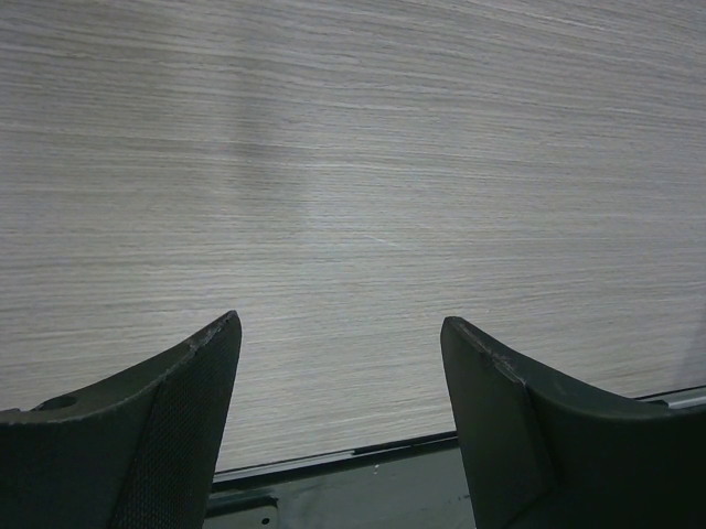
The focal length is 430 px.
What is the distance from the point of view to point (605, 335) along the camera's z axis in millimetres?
413

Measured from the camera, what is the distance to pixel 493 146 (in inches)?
11.95

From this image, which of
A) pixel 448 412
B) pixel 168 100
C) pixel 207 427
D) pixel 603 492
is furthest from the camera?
pixel 448 412

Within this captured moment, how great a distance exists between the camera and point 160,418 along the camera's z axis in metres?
0.083

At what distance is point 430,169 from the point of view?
293 mm

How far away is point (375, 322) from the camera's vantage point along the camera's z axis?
1.039ft

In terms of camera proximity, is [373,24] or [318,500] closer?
[373,24]

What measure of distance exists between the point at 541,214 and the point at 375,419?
8.21 inches

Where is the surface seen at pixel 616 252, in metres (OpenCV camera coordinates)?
(0.232, -0.012, 0.381)

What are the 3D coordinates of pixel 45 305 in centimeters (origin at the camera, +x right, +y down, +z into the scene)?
(-17.1, 2.2, 23.8)

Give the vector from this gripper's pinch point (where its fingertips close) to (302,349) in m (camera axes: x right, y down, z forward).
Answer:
(-0.032, 0.040, 0.154)

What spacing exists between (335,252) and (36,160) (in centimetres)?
17.1

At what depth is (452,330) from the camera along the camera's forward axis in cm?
13.2

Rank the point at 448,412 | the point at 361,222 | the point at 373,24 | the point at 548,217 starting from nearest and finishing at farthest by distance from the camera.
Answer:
the point at 373,24
the point at 361,222
the point at 548,217
the point at 448,412

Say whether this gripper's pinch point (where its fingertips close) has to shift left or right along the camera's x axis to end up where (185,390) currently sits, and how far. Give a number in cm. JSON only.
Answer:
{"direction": "left", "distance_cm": 3.4}

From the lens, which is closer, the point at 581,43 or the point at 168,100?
the point at 168,100

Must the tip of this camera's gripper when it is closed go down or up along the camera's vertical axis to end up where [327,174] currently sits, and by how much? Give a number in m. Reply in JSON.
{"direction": "up", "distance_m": 0.076}

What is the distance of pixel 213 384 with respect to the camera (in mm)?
115

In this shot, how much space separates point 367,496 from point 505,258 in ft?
0.764

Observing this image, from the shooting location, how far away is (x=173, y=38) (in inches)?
8.64

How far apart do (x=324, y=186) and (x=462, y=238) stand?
0.113 meters

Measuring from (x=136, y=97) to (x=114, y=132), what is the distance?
0.071 feet

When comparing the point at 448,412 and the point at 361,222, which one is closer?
the point at 361,222

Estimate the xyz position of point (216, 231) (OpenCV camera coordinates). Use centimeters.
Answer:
(-8.2, -2.1, 25.8)

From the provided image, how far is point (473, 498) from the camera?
0.113 metres

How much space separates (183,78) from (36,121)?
0.242 ft

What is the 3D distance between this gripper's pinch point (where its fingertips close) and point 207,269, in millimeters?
143
